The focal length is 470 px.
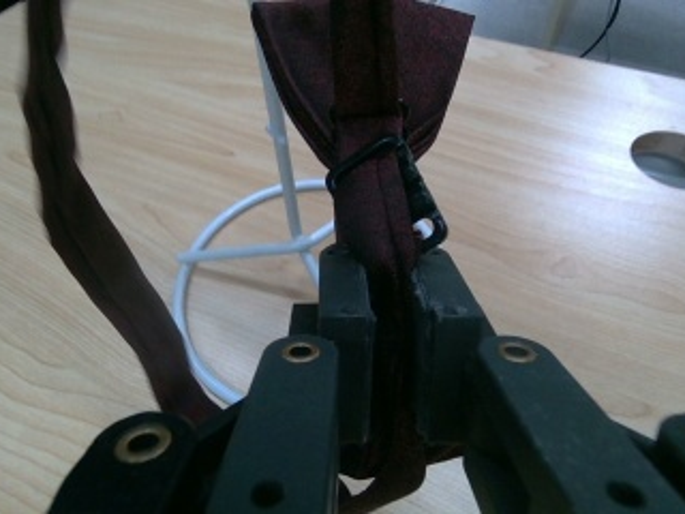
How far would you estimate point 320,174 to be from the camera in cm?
27.8

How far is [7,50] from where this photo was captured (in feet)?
1.258

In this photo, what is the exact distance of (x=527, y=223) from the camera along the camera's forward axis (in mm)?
248

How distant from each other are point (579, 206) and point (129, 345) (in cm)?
24.3

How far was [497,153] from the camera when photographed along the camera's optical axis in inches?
11.01

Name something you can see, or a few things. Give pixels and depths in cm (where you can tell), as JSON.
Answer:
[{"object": "loose strap", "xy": [86, 238]}, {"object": "bow", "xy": [362, 65], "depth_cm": 9.1}, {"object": "small black clip", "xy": [412, 185], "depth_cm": 9.2}]

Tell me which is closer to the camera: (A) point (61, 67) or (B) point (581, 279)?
(B) point (581, 279)

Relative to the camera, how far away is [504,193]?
0.857 ft

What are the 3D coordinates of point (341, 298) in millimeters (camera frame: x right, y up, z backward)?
(0, -7, -80)

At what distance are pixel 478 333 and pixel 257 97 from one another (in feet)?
0.952

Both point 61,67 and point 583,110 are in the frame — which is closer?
point 583,110

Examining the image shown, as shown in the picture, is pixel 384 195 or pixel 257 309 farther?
pixel 257 309

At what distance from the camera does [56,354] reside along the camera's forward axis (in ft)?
0.719

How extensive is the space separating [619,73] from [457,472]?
290 mm

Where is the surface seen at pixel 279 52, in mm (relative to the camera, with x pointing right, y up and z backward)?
(-13, 43, -97)

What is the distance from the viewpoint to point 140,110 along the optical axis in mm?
325

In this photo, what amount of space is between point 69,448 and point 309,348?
0.584 ft

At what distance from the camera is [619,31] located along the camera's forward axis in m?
1.289
